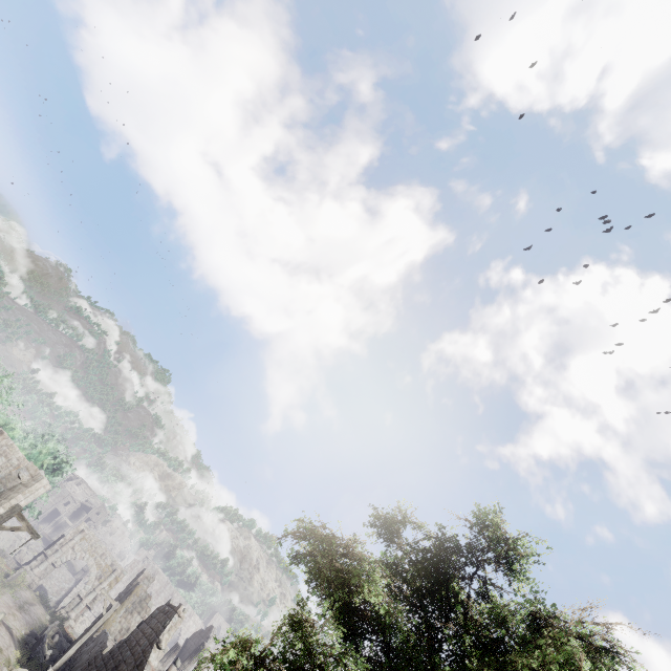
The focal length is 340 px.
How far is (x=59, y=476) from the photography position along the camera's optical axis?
30.9 m

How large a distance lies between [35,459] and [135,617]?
55.6 ft

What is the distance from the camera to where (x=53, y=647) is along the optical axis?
2627 centimetres

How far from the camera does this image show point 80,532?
1452 inches

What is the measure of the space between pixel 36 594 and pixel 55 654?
554 inches

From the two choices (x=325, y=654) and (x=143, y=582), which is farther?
(x=143, y=582)

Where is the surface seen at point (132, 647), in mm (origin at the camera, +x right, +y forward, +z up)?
(-11829, 19562, -18187)

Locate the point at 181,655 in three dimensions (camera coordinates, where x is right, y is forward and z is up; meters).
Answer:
(-16.18, 35.34, -33.74)

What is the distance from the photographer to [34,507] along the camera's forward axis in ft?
93.2

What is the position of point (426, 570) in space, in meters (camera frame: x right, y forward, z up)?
(2.79, 10.31, -7.23)

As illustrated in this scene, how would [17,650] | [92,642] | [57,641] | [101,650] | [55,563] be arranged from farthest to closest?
[55,563] > [57,641] > [92,642] > [101,650] > [17,650]

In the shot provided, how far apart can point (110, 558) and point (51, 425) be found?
42.5 metres

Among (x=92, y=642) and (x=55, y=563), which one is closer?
(x=92, y=642)

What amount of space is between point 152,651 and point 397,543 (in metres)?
16.5

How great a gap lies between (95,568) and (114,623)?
33.6 feet

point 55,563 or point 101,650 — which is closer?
point 101,650

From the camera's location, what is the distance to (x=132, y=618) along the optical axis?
29578mm

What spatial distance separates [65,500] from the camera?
214 feet

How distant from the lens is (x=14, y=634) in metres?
21.4

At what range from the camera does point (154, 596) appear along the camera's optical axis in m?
60.8

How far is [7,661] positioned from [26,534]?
180 feet

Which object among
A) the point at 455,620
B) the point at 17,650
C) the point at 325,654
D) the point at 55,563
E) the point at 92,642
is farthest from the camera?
the point at 55,563

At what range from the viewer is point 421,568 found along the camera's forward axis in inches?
412
